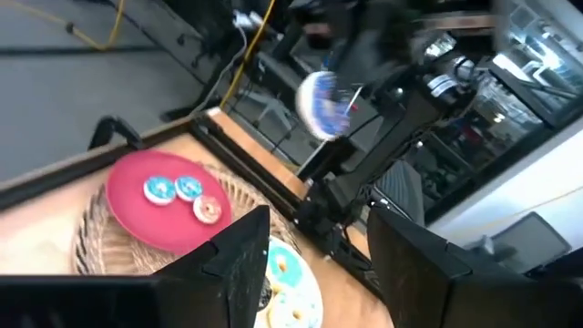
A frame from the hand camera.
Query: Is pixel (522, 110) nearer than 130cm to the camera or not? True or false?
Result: False
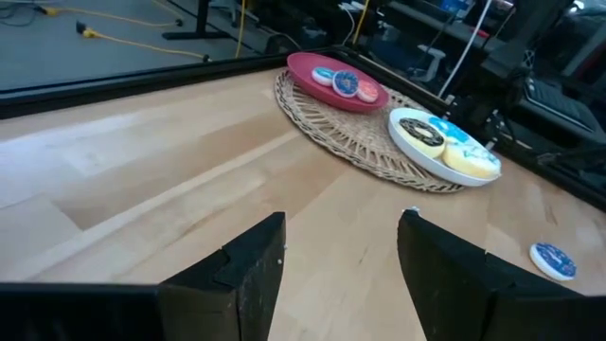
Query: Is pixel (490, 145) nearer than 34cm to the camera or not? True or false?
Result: False
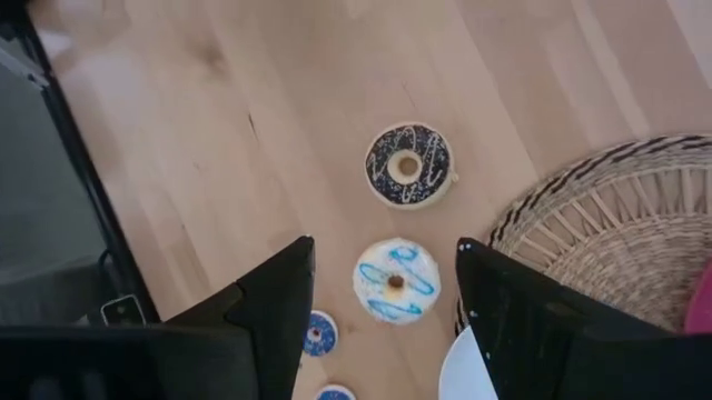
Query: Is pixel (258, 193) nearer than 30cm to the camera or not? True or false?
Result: False
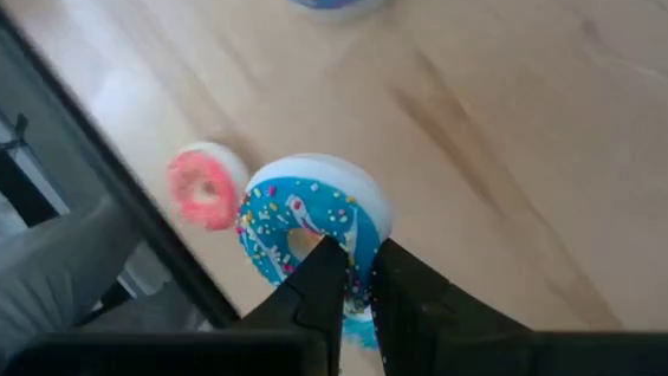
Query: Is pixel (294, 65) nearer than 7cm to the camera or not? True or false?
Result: False
